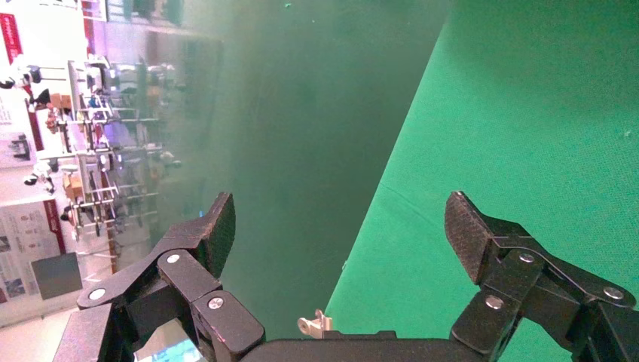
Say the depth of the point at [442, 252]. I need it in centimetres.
I'd estimate 31.4cm.
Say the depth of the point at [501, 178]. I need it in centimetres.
I'd estimate 25.9cm.
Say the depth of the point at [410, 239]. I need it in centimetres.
I'd estimate 34.2cm.
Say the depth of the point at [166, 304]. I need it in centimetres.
I'd estimate 10.1cm.
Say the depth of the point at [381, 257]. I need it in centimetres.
I'd estimate 37.9cm.
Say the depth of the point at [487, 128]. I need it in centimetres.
I'd estimate 26.1cm.
